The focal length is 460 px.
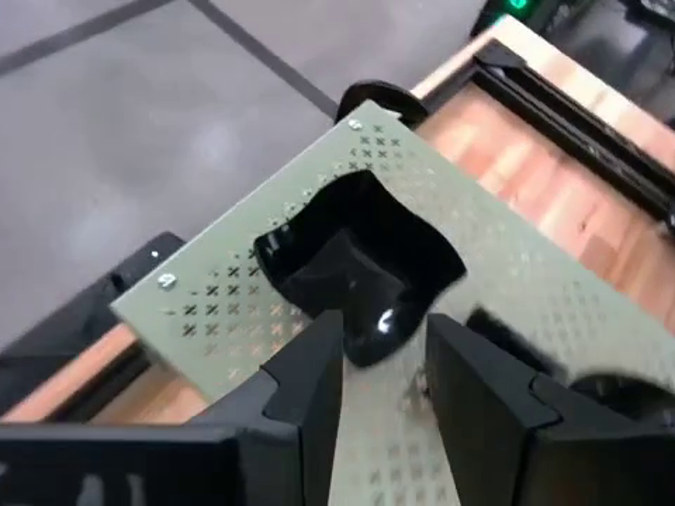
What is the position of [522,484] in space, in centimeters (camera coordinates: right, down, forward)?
(2.6, 3.2, 6.2)

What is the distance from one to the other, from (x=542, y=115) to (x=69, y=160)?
1.322 m

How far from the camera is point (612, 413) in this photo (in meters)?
0.062

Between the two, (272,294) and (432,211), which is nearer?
(272,294)

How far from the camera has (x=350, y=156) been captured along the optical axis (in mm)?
319

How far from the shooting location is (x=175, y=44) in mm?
1668

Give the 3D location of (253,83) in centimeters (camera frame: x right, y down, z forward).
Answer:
(-30.2, -61.4, 166.2)

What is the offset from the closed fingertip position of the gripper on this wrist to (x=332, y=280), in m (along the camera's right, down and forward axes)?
(-0.016, -0.004, 0.151)

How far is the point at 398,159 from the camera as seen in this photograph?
0.325 meters

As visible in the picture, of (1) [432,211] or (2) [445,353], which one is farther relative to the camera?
(1) [432,211]

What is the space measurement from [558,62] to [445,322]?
0.708 m

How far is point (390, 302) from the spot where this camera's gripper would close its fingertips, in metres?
0.149

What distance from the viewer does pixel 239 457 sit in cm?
3.5

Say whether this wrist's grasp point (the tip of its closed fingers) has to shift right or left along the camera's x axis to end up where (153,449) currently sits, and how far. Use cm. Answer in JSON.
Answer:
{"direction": "left", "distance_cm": 2.8}

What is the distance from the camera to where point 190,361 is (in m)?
0.237

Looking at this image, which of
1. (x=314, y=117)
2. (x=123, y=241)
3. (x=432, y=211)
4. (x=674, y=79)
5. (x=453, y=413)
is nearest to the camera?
(x=453, y=413)

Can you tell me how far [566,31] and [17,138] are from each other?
2.389 metres

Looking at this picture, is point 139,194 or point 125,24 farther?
point 125,24

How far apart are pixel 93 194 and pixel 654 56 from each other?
263.7 cm

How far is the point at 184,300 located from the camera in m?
0.252

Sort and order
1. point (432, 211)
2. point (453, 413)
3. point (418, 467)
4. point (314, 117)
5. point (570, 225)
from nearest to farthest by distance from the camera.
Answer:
point (453, 413) → point (418, 467) → point (432, 211) → point (570, 225) → point (314, 117)

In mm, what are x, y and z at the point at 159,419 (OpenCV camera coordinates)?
(-140, 132, 362)

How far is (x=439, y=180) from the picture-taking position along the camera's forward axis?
1.066ft

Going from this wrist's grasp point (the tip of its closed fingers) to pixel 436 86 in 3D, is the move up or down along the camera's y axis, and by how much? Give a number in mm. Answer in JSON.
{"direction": "up", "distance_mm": 232}

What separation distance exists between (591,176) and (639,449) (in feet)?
2.068

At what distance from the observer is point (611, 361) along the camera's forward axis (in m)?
0.294

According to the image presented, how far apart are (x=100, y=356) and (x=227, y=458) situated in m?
0.378
